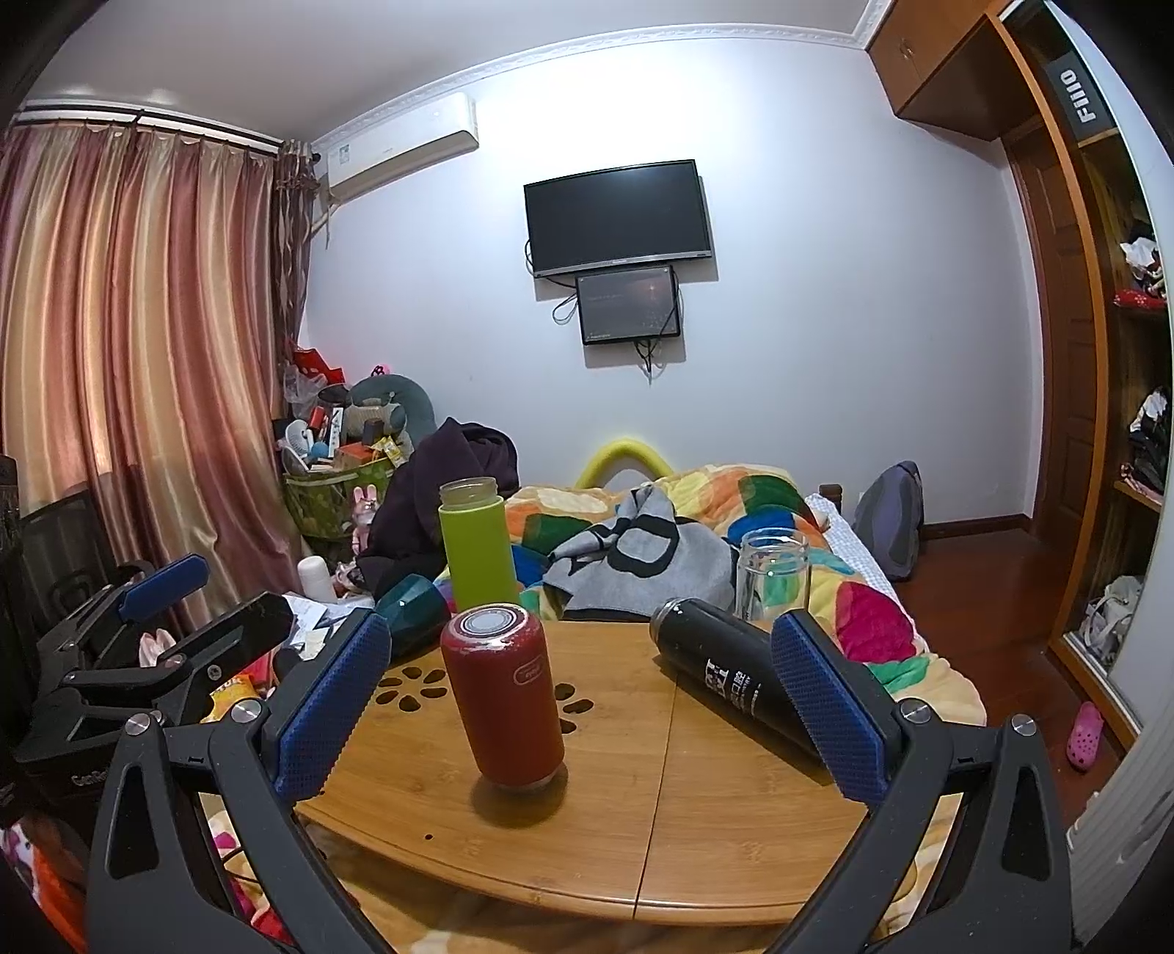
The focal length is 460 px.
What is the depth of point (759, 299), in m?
1.626
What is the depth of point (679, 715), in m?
0.320
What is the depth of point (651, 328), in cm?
170.8
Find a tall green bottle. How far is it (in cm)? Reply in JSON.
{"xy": [475, 531], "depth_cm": 39.1}
